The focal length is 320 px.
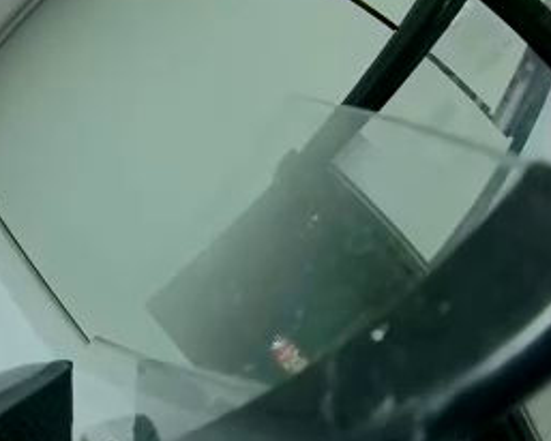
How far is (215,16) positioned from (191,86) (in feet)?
1.07

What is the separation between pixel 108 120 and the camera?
108.6 cm

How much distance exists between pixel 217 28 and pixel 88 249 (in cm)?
99.9

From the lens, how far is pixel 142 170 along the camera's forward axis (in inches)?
43.03

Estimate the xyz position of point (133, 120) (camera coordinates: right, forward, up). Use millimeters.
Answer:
(-500, 1098, 379)

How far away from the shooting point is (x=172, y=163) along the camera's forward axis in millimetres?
1107

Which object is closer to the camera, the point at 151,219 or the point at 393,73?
the point at 393,73

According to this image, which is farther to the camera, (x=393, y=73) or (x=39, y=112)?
(x=39, y=112)

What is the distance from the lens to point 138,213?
108.4cm

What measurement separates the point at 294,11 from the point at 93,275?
50.25 inches

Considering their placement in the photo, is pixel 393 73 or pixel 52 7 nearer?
pixel 393 73

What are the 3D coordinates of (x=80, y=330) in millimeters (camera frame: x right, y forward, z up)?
(-682, 1026, -438)

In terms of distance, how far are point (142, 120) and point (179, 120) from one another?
0.14m

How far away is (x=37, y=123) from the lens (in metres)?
1.05

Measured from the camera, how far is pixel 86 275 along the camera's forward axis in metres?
1.05

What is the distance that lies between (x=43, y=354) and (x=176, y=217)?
0.65 metres

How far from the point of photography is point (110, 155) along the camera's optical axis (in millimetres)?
1082

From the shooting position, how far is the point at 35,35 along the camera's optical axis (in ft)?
3.51

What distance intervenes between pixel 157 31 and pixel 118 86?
289mm

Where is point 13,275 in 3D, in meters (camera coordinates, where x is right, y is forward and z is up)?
(-0.894, 0.883, -0.222)

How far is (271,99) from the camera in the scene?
1157 millimetres
